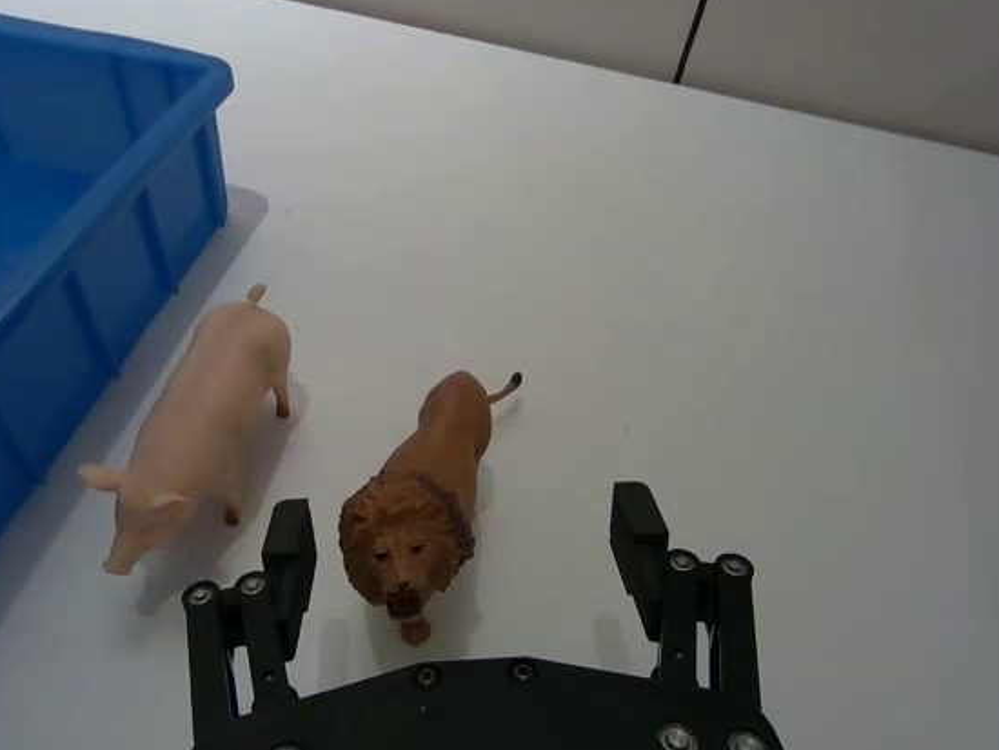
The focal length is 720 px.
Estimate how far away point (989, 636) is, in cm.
22.3
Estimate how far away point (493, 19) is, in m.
0.477
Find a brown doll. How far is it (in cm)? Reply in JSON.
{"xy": [405, 536], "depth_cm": 17.7}
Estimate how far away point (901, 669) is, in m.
0.214
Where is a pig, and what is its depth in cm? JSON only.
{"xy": [187, 456], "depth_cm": 20.0}
